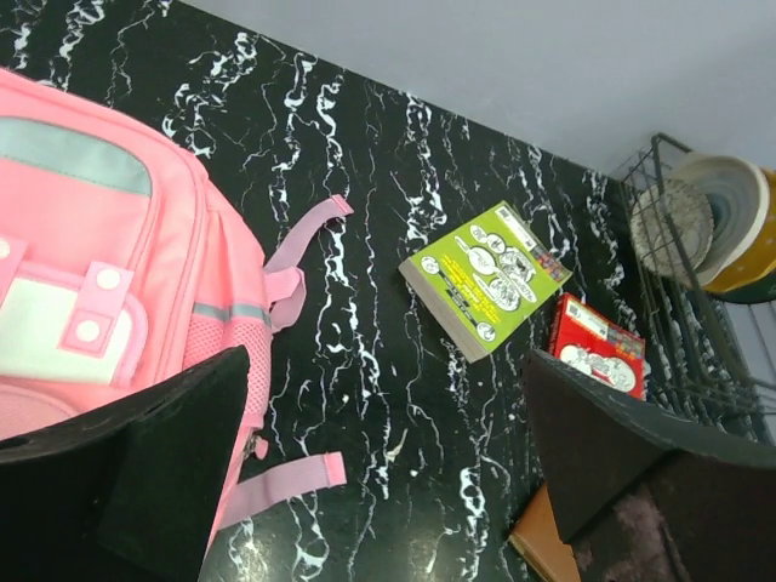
The left/right displacement of the bag at x=133, y=275 relative to the tool tip is 6.4 inches left.
In this image, the green comic book at x=486, y=275 sits on the gripper's right.
The horizontal offset in the image from the tool tip to the strap at x=311, y=473 is 2.4 inches left.
Measured along the approach axis, the fingertips are short of the bag at x=133, y=275 by 4.8 inches.
